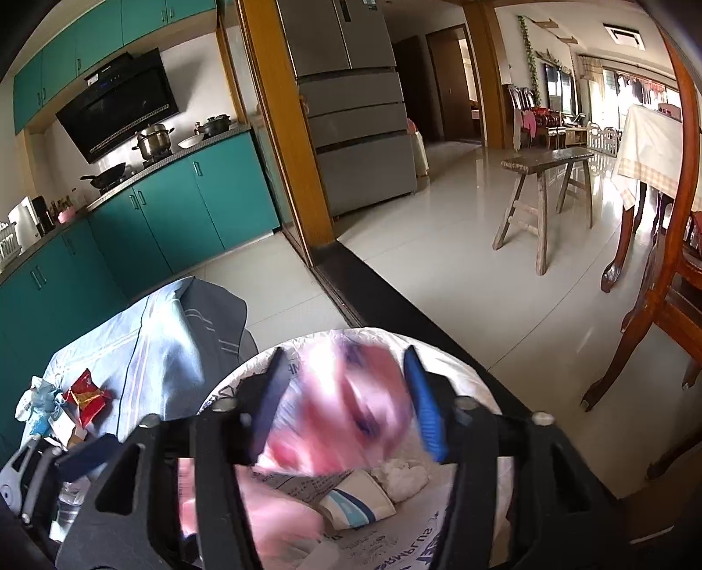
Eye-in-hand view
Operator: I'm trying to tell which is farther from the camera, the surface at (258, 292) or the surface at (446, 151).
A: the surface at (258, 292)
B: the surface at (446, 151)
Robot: B: the surface at (446, 151)
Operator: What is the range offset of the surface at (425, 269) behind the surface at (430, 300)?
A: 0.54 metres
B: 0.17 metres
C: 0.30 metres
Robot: B: 0.17 metres
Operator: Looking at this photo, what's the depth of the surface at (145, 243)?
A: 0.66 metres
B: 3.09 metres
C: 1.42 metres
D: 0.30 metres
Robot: C: 1.42 metres
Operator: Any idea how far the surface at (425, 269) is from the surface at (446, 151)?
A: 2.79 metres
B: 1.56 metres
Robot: A: 2.79 metres
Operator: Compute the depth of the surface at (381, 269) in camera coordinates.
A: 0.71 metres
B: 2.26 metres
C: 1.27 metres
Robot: C: 1.27 metres
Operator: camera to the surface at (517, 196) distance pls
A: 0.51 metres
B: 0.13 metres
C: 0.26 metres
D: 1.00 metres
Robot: D: 1.00 metres
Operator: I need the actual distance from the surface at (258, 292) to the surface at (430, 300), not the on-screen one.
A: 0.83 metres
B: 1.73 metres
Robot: A: 0.83 metres
